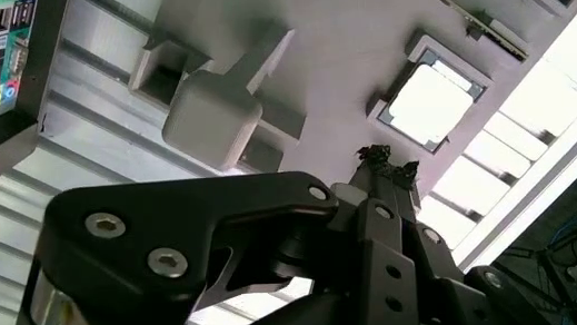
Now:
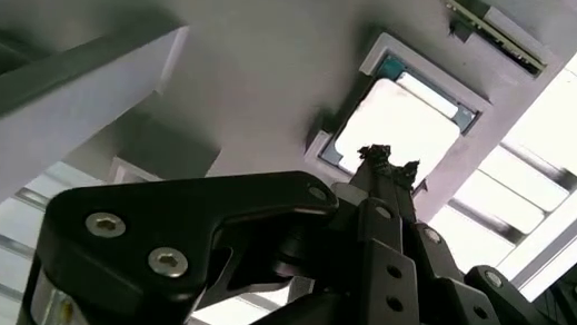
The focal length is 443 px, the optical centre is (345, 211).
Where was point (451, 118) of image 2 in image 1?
[467, 91]
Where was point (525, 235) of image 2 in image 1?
[517, 179]
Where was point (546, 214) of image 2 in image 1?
[532, 162]
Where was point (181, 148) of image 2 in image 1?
[283, 112]
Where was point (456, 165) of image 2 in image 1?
[469, 125]
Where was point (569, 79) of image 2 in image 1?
[546, 64]
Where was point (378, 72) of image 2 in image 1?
[420, 60]
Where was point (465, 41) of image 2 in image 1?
[477, 40]
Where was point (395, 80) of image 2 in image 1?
[431, 66]
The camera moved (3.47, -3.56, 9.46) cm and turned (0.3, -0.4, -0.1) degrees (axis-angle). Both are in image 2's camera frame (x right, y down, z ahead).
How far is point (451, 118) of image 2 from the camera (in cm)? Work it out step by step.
In image 1: (467, 91)
Lens distortion: small
Corrected for the turn = (467, 91) rotated by (-0.3, 0.4, 0.1) degrees = (470, 93)
Shift in y = 93 - 118 = -25 px
Pixels from centre = 93 - 211 = -118 px
Depth = (focal length · move down - pixels from centre · move ahead) / shift = (443 · (-3.56) - (-118) · 9.46) / (-25) = (-1577.08 - (-1116.28)) / (-25) = -460.8 / (-25) = 18.4 cm
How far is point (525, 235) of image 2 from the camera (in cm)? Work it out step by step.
In image 1: (517, 179)
Lens distortion: small
Corrected for the turn = (517, 179) rotated by (-0.3, 0.4, 0.1) degrees = (521, 182)
Shift in y = 182 - 235 = -53 px
Pixels from centre = 182 - 211 = -29 px
Depth = (focal length · move down - pixels from centre · move ahead) / shift = (443 · (-3.56) - (-29) · 9.46) / (-53) = (-1577.08 - (-274.34)) / (-53) = -1302.74 / (-53) = 24.6 cm
